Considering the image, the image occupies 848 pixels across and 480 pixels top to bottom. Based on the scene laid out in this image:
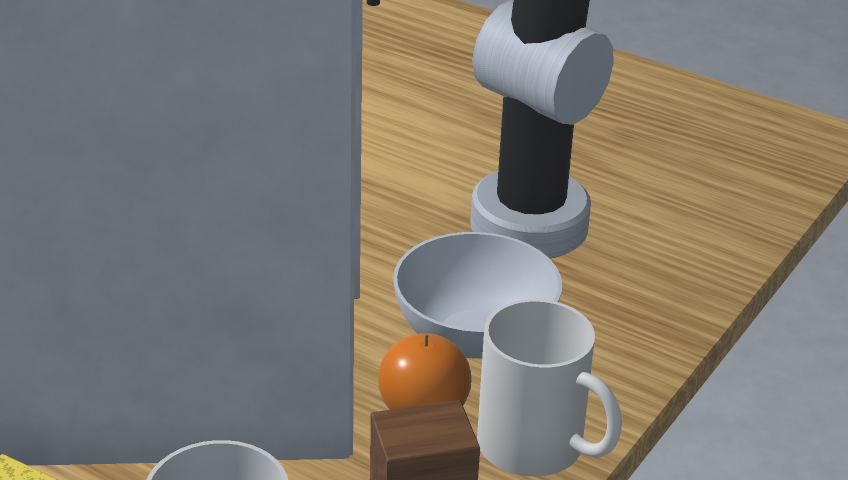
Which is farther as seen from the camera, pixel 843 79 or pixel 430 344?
pixel 843 79

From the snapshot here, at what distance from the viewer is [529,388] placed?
1092 mm

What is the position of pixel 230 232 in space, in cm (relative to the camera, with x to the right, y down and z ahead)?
(-12.5, -0.5, 102.9)

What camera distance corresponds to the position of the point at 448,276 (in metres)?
1.298

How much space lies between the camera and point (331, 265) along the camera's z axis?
41.31 inches

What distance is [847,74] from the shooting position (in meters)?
3.487

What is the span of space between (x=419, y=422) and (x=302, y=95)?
0.793 ft

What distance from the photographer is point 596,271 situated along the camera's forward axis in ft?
4.417

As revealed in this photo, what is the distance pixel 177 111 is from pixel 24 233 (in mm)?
135

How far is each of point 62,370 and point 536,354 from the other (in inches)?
13.32

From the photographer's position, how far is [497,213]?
1.351 m

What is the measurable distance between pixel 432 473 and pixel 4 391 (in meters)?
0.299

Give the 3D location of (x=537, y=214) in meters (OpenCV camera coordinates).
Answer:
(0.096, -0.022, 1.351)

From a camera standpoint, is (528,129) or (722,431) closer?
(528,129)

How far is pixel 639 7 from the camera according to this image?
372.5 cm

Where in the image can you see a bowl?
(469, 283)

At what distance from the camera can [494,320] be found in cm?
112.9

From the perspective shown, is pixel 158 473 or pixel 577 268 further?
pixel 577 268
